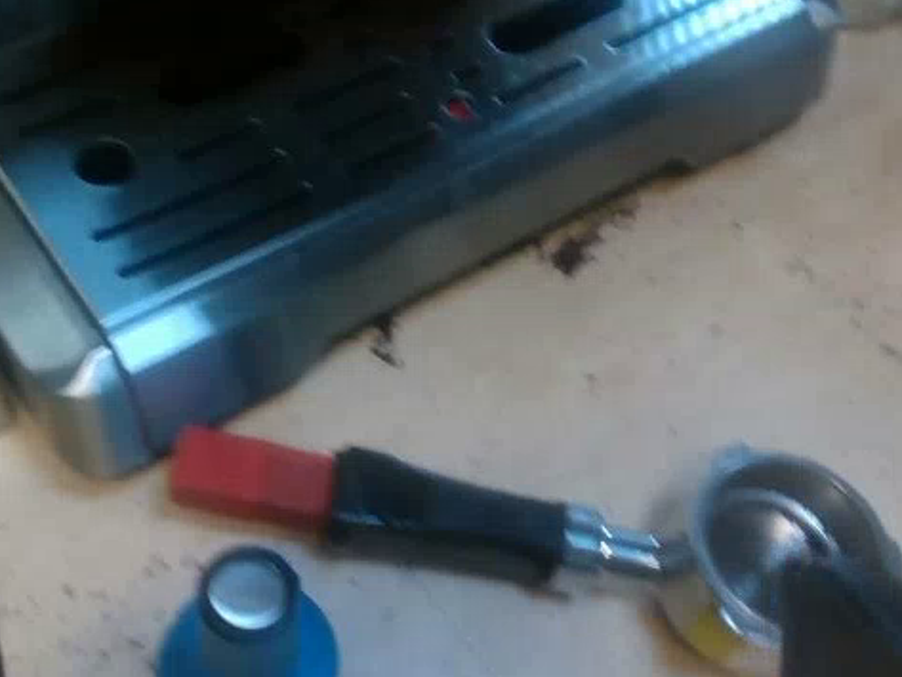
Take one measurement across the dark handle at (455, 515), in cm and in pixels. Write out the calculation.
True span ~ 6.9 cm
Edges: (333, 490), (563, 538)
Span in the image = sqrt((563 - 333)**2 + (538 - 490)**2) = 235 px
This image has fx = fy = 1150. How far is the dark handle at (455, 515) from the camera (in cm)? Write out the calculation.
Depth = focal length * true span / span in the image = 1150 * 6.9 / 235 = 33.8 cm
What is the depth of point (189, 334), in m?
0.331
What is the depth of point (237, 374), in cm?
35.2
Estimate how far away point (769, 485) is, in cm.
34.6
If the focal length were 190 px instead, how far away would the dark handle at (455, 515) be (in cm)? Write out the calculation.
Depth = focal length * true span / span in the image = 190 * 6.9 / 235 = 5.6 cm
